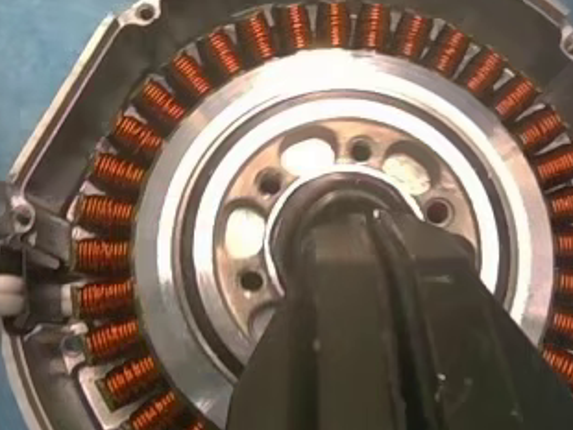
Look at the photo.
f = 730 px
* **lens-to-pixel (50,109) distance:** 4 inches
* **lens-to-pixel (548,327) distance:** 4 inches
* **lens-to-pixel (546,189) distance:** 4 inches
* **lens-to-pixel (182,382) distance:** 4 inches
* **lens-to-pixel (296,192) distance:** 4 inches
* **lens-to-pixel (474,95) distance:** 4 inches
